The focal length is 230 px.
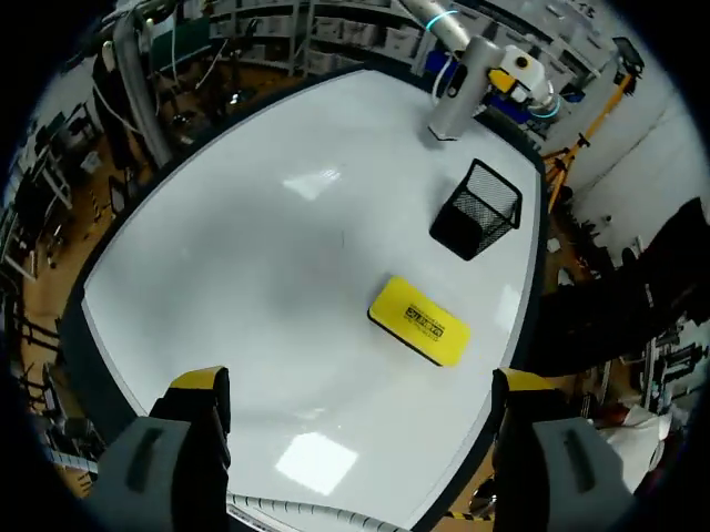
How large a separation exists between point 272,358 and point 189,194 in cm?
26.5

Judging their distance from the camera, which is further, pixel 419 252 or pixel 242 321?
pixel 419 252

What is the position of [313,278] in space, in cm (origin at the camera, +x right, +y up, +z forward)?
(-5.2, -0.8, 25.1)

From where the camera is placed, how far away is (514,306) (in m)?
0.282

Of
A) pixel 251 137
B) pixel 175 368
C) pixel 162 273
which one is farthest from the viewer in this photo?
pixel 251 137

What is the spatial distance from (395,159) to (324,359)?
31.3cm

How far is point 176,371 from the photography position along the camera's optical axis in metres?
0.182

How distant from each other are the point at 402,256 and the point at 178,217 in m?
0.312

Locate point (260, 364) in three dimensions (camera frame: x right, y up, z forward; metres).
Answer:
(-0.102, -0.094, 0.208)

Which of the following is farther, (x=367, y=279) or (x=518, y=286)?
(x=518, y=286)

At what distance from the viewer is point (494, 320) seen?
0.268 m

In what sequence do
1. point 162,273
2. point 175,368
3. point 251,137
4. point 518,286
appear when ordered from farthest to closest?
1. point 251,137
2. point 518,286
3. point 162,273
4. point 175,368

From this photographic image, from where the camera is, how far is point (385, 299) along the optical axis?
9.03 inches

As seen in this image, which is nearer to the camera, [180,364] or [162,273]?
[180,364]

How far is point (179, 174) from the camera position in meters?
0.274

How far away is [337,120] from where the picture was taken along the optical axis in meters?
0.367

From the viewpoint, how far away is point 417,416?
0.692ft

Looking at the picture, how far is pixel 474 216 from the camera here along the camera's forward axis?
0.805ft

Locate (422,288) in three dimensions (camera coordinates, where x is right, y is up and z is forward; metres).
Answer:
(0.072, -0.021, 0.268)

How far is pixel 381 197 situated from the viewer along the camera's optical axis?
0.309 m

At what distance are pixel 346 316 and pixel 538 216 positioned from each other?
1.441 feet

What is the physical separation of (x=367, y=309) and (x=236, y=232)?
182 millimetres

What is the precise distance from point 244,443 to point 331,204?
30.2cm
